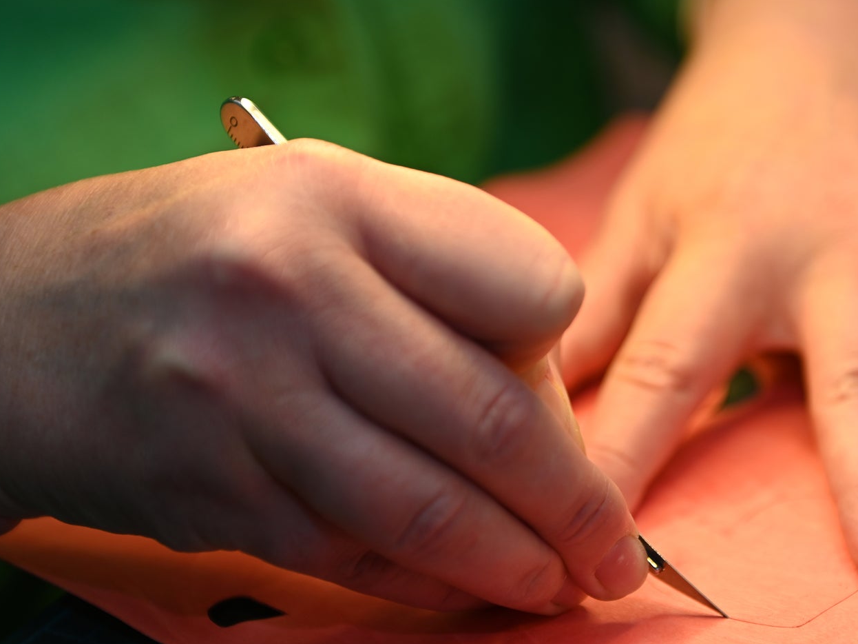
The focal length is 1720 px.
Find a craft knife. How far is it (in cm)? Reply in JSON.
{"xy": [265, 136], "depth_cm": 31.1}
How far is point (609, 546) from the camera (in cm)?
32.3
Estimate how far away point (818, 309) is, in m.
0.396
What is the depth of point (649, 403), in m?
0.377
